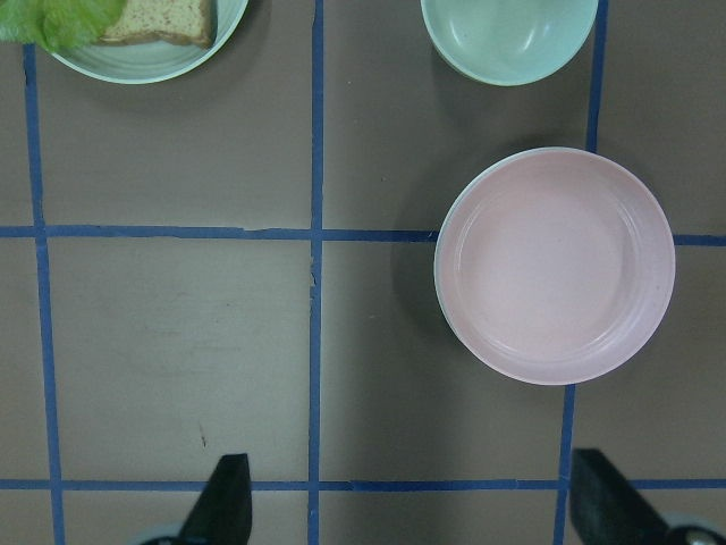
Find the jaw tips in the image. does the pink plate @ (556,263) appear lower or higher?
higher
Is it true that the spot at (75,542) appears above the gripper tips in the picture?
no
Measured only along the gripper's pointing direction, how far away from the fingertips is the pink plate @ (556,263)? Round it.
about 13 inches
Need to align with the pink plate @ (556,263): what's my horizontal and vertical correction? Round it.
right by 6 inches and up by 1 inch
